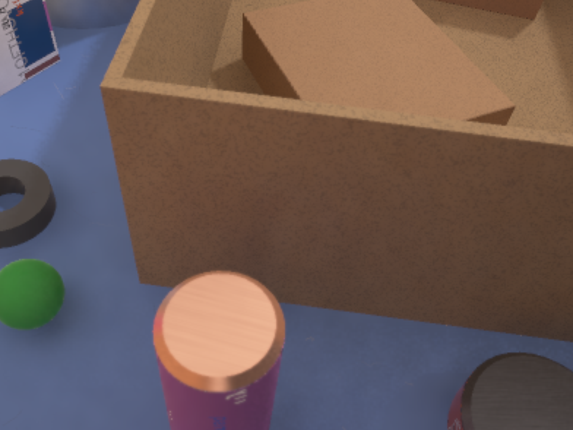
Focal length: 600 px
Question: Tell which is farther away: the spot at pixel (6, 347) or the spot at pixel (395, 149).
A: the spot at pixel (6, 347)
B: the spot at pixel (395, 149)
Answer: A

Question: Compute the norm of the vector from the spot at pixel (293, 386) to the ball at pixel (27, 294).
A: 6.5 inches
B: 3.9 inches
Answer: A

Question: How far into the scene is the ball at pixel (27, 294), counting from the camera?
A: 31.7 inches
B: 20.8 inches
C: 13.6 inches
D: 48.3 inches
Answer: C

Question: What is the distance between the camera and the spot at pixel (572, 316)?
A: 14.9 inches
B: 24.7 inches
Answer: A

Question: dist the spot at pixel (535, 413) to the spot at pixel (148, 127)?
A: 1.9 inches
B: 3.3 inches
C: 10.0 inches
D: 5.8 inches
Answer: C

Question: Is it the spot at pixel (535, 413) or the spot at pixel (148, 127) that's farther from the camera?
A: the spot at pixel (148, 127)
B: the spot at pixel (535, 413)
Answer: B

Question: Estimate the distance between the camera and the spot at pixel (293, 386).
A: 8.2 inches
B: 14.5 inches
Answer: B

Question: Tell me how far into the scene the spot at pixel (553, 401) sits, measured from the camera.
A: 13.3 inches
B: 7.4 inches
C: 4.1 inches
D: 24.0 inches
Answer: A

